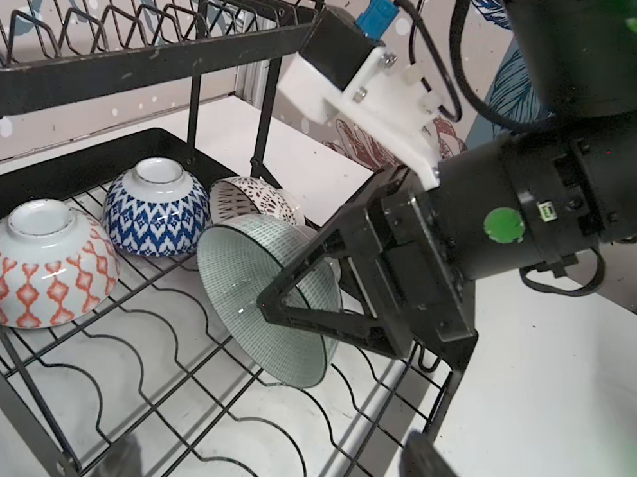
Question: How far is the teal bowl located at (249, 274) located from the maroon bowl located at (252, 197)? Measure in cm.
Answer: roughly 8.3cm

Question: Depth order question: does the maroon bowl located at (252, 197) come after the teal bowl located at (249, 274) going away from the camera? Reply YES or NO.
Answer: YES

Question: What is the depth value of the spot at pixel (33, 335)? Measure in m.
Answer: roughly 0.337m

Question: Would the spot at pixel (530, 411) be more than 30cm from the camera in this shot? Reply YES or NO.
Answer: YES

